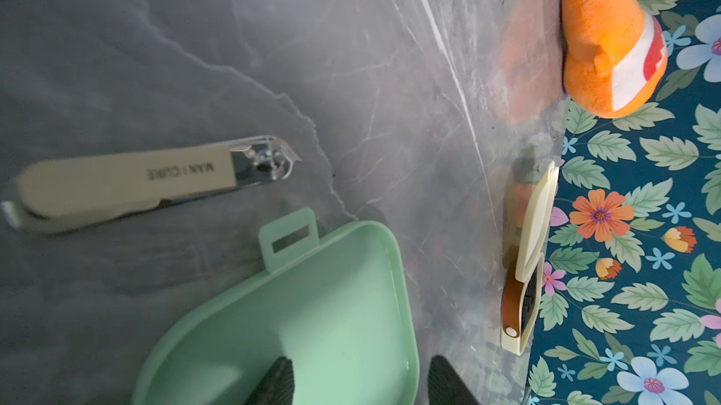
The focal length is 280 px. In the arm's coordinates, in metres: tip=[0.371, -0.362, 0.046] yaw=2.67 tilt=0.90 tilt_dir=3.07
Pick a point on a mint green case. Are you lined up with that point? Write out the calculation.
Mint green case: at (322, 309)
Spot straight below the gripper: (318, 340)
Gap right in the image ≈ 0.003 m
Gap up in the image ≈ 0.010 m
Image right, in the arm's axes = (cos(yaw), sin(yaw)) = (cos(2.67), sin(2.67)) = (-0.891, 0.454)
Image up, in the arm's axes = (-sin(yaw), cos(yaw)) = (-0.454, -0.891)
Move = gap right · image right + gap up · image up = 0.003 · (-0.891, 0.454) + 0.010 · (-0.454, -0.891) = (-0.007, -0.008) m
Goal = tip + move = (0.371, -0.362) + (-0.007, -0.008) = (0.364, -0.370) m
Length of the move = √((-0.007)² + (-0.008)²) = 0.011 m
Lined up (within 0.02 m)? 0.011 < 0.02, so yes
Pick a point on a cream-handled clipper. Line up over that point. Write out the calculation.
Cream-handled clipper: at (67, 194)
Spot straight below the gripper: (318, 340)
Gap right in the image ≈ -0.062 m
Gap up in the image ≈ 0.059 m
Image right, in the arm's axes = (cos(yaw), sin(yaw)) = (cos(2.67), sin(2.67)) = (-0.891, 0.454)
Image up, in the arm's axes = (-sin(yaw), cos(yaw)) = (-0.454, -0.891)
Move = gap right · image right + gap up · image up = -0.062 · (-0.891, 0.454) + 0.059 · (-0.454, -0.891) = (0.028, -0.081) m
Goal = tip + move = (0.371, -0.362) + (0.028, -0.081) = (0.399, -0.443) m
Length of the move = √(0.028² + (-0.081)²) = 0.086 m
Lined up before the move (within 0.02 m)? 0.086 ≥ 0.02, so no
